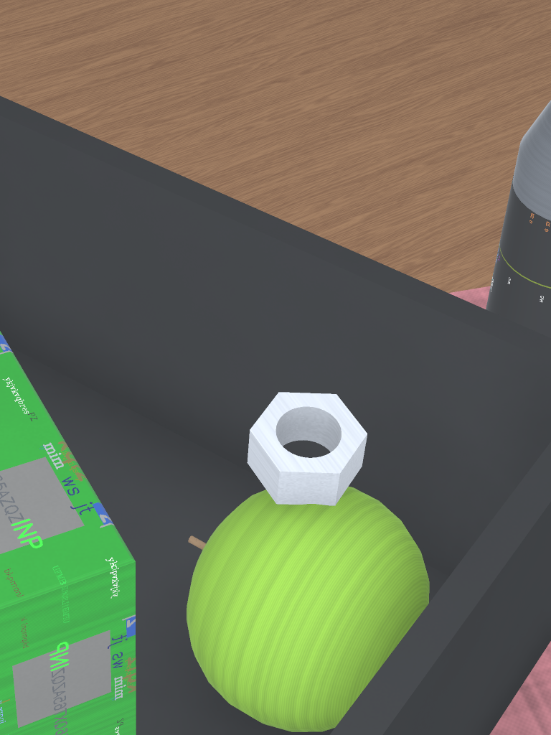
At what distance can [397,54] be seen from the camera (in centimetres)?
219.0

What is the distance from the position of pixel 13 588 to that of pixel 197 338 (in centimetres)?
25.4

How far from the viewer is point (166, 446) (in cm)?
58.9

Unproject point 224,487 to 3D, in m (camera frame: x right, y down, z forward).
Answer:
(-0.020, 0.047, 0.574)

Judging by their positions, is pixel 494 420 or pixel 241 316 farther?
pixel 241 316

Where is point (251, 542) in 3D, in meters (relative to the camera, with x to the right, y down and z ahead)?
(-0.007, 0.054, 0.453)

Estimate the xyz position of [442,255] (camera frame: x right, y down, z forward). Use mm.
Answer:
(208, -140, 1827)

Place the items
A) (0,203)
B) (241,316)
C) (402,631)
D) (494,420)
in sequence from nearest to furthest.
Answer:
(402,631)
(494,420)
(241,316)
(0,203)

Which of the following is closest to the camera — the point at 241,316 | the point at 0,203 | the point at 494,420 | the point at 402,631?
the point at 402,631

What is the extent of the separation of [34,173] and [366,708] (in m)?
0.275

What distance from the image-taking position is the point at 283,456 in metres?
0.452

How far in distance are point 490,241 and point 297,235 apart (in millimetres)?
1382

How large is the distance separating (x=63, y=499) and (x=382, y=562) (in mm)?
151

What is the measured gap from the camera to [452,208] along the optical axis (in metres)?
1.904

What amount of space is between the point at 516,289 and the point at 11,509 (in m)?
0.315

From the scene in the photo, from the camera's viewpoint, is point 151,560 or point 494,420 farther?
point 151,560

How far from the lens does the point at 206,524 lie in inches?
22.01

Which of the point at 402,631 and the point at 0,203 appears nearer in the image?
the point at 402,631

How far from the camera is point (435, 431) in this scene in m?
0.509

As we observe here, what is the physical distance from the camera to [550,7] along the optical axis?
2.333 metres

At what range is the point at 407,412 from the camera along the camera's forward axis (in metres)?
0.512

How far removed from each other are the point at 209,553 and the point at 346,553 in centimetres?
4.6

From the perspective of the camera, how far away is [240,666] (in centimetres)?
45.0
